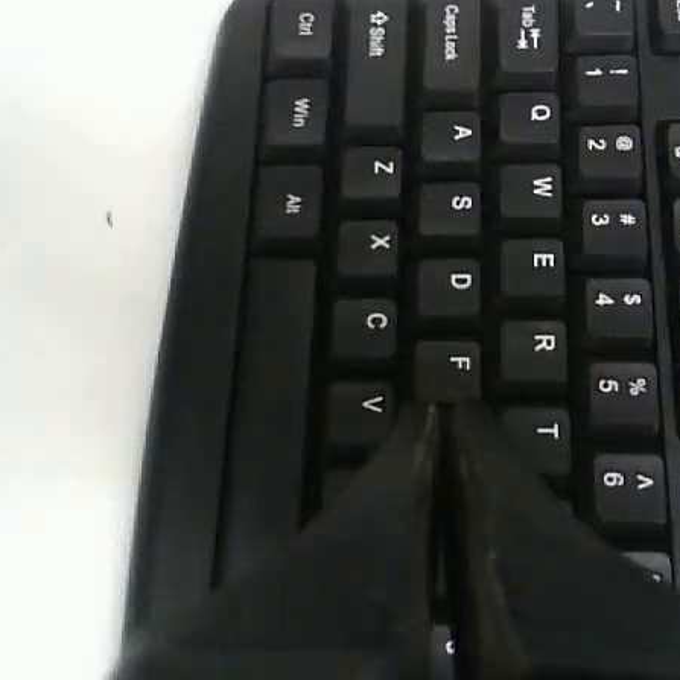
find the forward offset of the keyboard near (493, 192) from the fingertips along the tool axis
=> 73 millimetres
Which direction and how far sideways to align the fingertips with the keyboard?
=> right: 13 millimetres
